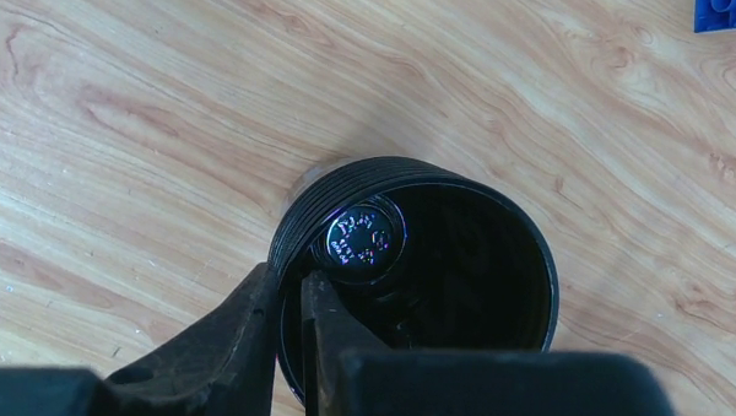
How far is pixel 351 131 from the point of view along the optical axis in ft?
0.921

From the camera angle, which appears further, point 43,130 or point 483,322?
point 43,130

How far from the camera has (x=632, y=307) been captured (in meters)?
0.350

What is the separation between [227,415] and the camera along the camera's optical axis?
0.068m

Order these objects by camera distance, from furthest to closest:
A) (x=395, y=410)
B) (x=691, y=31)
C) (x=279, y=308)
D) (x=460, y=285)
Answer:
(x=691, y=31)
(x=460, y=285)
(x=279, y=308)
(x=395, y=410)

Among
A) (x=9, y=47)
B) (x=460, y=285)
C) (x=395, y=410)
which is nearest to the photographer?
(x=395, y=410)

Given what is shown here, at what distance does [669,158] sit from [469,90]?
0.134 metres

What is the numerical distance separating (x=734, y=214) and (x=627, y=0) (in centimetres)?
15.3

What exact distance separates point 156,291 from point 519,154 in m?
0.215

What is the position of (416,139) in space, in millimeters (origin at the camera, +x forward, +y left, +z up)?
(291, -25, 37)

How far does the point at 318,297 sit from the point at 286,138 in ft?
0.562

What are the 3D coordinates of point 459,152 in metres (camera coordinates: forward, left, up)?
(0.298, -0.049, 0.030)

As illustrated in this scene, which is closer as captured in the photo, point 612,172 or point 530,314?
point 530,314

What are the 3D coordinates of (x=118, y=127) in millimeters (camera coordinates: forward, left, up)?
(251, 125, 41)

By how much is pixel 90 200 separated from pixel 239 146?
3.22 inches

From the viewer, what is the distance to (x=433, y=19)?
0.912 feet

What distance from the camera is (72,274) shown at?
26.2cm

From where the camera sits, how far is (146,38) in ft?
0.806

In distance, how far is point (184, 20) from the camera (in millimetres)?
248

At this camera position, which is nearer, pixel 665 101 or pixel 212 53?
pixel 212 53

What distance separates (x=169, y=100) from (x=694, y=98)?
0.296 meters

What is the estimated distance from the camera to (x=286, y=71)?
0.266m

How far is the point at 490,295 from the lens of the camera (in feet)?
0.647
